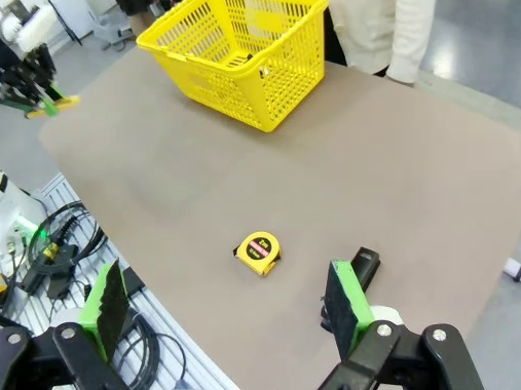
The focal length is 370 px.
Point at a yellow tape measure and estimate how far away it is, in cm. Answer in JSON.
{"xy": [257, 252], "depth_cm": 53.3}
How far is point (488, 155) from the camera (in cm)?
50.1
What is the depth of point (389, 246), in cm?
48.4
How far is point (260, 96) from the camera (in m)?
0.617
